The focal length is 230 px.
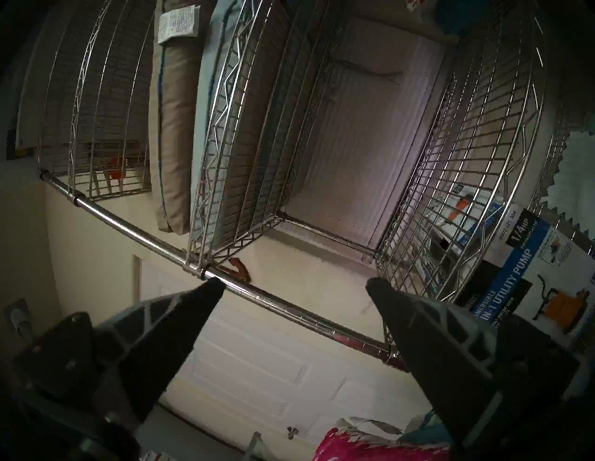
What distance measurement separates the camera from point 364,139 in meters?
0.784

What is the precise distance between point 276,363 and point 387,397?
58.4cm

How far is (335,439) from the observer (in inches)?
11.52

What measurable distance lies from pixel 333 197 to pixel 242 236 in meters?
0.446

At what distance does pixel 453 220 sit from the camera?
1.204 ft

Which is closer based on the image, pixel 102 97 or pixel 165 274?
pixel 102 97

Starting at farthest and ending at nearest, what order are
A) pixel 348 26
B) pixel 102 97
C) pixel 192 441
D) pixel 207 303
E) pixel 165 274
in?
pixel 192 441 > pixel 165 274 > pixel 348 26 > pixel 102 97 > pixel 207 303

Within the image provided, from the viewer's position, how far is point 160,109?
1.170 feet

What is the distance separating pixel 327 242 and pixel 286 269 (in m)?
0.205

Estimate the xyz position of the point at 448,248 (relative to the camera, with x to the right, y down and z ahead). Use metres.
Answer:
(0.221, 0.029, 0.310)

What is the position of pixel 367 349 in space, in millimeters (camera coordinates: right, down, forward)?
(107, 181, 326)

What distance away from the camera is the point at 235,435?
138.8 cm

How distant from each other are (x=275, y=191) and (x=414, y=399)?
1.194 metres

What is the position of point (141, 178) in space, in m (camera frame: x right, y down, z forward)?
(-0.645, -0.212, 0.882)

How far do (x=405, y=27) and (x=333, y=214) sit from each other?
2.314 ft

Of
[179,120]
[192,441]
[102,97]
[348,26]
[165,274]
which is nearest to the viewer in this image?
[179,120]

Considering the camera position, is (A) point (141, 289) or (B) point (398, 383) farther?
(A) point (141, 289)

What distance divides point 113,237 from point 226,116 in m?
1.278

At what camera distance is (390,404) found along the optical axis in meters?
1.016

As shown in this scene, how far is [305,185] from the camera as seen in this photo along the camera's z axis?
2.916 ft

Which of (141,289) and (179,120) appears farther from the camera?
(141,289)

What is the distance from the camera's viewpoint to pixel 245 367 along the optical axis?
3.893 ft

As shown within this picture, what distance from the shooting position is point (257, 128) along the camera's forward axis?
416 mm
